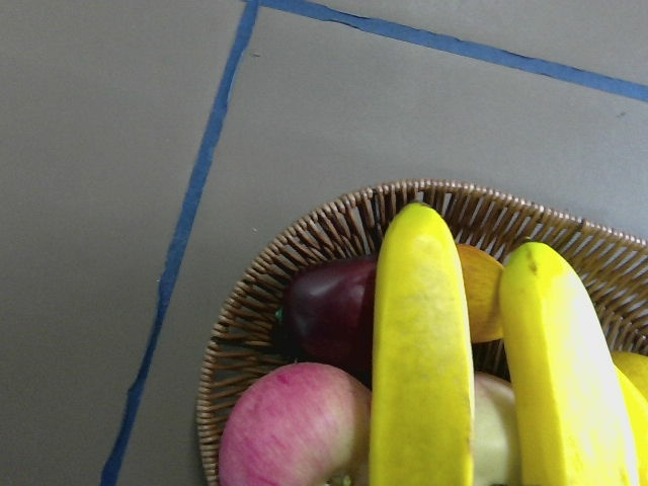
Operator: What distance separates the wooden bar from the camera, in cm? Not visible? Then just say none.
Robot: none
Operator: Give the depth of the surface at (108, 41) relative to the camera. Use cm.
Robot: Around 29.8 centimetres
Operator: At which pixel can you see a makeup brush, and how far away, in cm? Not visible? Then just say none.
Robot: none
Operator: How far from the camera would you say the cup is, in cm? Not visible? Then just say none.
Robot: none
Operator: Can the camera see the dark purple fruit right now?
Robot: Yes
